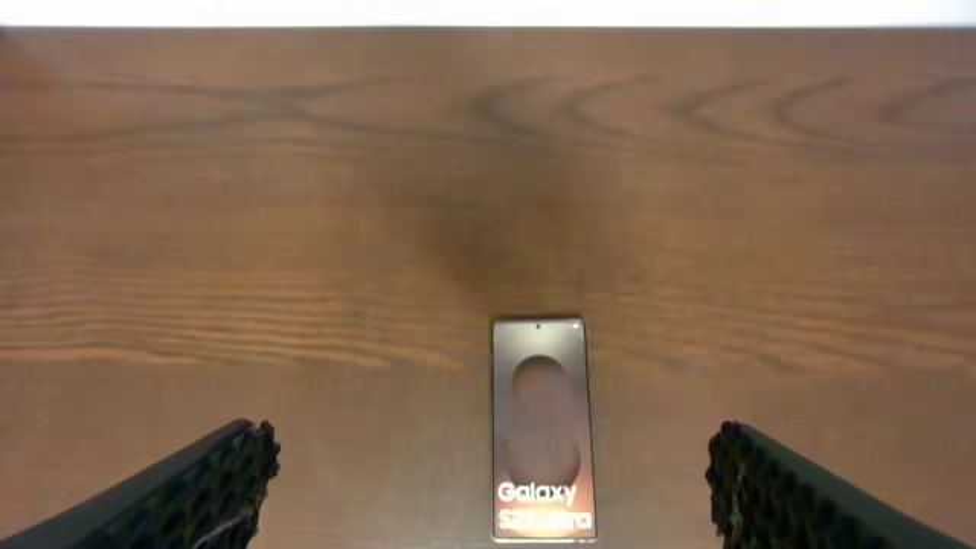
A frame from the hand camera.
Relative to the jaws and in their own frame, the phone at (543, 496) is 3.9 centimetres to the right, 23.9 centimetres down and 18.8 centimetres forward.
